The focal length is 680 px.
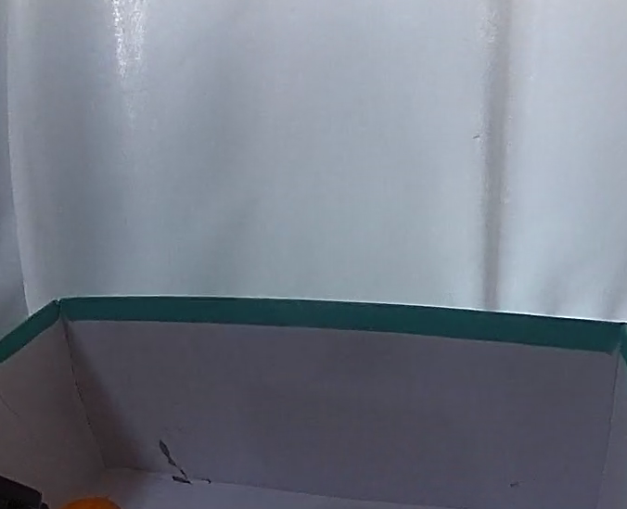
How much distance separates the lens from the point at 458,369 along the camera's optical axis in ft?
0.971

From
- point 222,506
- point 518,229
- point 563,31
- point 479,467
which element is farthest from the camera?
point 518,229

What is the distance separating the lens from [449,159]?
431 millimetres

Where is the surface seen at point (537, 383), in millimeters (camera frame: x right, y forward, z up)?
(97, 285, -55)

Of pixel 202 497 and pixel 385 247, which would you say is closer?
pixel 202 497

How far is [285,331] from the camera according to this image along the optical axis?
0.318m

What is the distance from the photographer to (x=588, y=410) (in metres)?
0.280

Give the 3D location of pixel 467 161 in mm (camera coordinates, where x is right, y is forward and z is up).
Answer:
(95, 430, 60)

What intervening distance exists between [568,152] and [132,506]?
339 mm

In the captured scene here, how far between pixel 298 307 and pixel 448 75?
18.4 centimetres

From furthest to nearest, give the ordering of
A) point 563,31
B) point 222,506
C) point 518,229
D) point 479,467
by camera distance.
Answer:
point 518,229, point 563,31, point 222,506, point 479,467

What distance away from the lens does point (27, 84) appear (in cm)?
39.3

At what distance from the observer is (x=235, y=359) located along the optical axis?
0.331m

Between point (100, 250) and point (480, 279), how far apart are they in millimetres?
258

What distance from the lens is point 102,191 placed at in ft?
1.421

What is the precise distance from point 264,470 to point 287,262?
0.512 feet

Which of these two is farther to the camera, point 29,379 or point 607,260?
point 607,260

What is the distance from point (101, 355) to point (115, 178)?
127 millimetres

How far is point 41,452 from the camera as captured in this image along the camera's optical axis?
0.336 m

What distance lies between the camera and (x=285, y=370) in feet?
1.064

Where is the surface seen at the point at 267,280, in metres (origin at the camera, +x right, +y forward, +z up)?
(-0.031, 0.470, -0.017)

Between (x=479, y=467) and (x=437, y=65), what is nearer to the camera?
(x=479, y=467)

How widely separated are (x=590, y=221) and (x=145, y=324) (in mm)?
293
